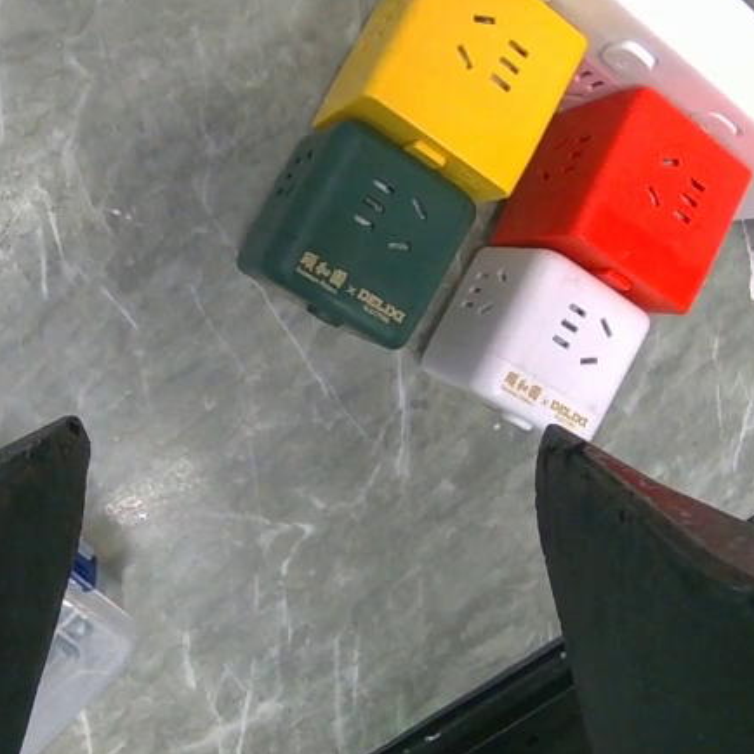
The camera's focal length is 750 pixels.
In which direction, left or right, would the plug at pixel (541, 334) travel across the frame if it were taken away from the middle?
right
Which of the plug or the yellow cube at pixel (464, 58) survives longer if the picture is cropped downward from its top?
the plug
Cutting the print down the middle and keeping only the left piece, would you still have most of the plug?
no
